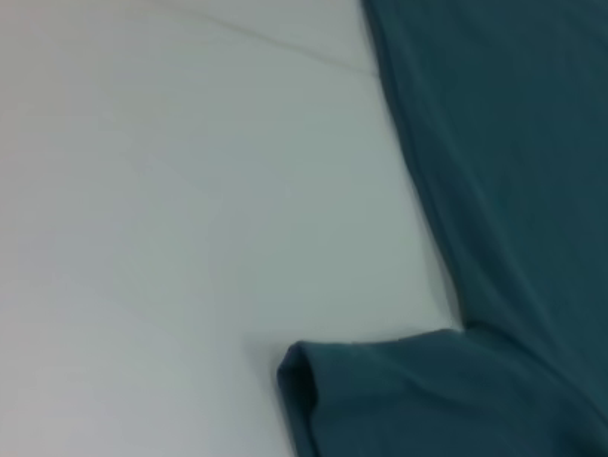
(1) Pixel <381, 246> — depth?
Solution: 30.2 cm
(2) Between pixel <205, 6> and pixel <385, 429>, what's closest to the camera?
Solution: pixel <385, 429>
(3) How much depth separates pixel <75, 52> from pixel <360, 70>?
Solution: 7.5 cm
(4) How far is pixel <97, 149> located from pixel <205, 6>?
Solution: 10.6 cm
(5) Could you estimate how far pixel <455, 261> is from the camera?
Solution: 31.2 cm
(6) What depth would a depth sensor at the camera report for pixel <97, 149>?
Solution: 27.4 cm
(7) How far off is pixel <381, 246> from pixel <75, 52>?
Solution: 11.9 cm
